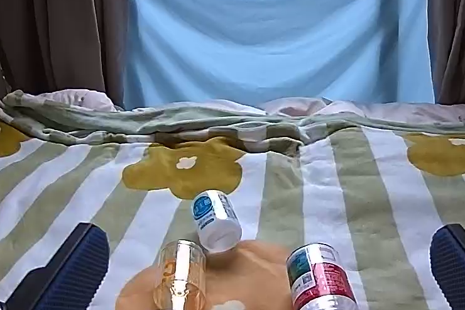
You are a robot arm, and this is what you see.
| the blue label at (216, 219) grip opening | 6cm. |
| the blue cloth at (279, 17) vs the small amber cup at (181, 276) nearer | The small amber cup. |
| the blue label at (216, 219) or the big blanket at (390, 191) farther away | The big blanket. |
